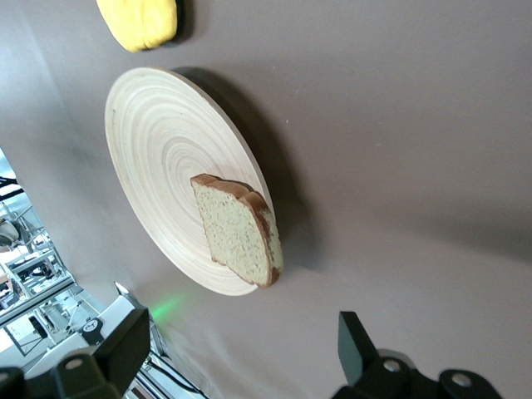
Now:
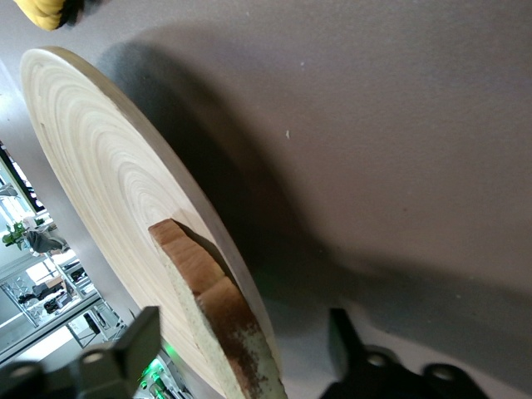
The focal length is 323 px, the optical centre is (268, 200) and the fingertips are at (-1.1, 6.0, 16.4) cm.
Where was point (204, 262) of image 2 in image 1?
[238, 186]
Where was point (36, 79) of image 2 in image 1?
[130, 82]
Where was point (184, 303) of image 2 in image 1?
[214, 221]
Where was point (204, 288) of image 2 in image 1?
[243, 194]
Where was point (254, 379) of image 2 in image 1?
[268, 233]
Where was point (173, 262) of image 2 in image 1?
[218, 189]
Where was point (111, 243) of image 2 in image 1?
[142, 200]
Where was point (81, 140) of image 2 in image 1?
[141, 122]
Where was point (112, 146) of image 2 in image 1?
[169, 126]
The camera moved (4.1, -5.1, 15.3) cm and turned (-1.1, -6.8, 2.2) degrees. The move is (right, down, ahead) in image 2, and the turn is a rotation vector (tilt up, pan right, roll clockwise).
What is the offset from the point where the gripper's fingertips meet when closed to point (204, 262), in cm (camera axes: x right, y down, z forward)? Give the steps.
Match in image 1: (238, 186)
Lens distortion: small
Without the rotation = (238, 186) rotated by (1.1, 6.8, -2.2) degrees = (276, 180)
Parallax in y = 180 - 262 = -82 px
Pixels from centre = 180 - 200 = -20 px
Depth = (focal length · move down - pixels from centre · move ahead) / parallax = (323 · (-5.1) - (-20) · 15.3) / (-82) = (-1647.3 - (-306)) / (-82) = -1341.3 / (-82) = 16.4 cm
Right of the camera = (x - centre x) · depth / focal length = (204 - 268) · 16.4 / 323 = -3.2 cm
Down from the camera = (y - centre y) · depth / focal length = (262 - 200) · 16.4 / 323 = 3.1 cm
From the fingertips = (right, down, depth) - fingertips = (-3.2, 3.1, 16.4) - (-1.1, 6.0, 16.4) = (-2.1, -2.9, 0.0) cm
Would closing now pinch that exact spot? no
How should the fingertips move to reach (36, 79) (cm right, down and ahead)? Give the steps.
Match in image 1: (130, 82)
Lens distortion: small
Without the rotation = (130, 82) rotated by (1.1, 6.8, -2.2) degrees = (168, 85)
Parallax in x = 168 - 36 = 132 px
Pixels from centre = 168 - 268 = -100 px
Depth = (focal length · move right - pixels from centre · move ahead) / parallax = (323 · 4.1 - (-100) · 15.3) / 132 = (1324.3 - (-1530)) / 132 = 2854.3 / 132 = 21.6 cm
Right of the camera ≈ -15.7 cm
Down from the camera ≈ -8.2 cm
From the fingertips = (right, down, depth) - fingertips = (-15.7, -8.2, 21.6) - (-1.1, 6.0, 16.4) = (-14.6, -14.2, 5.2) cm
Would closing now pinch that exact spot? no
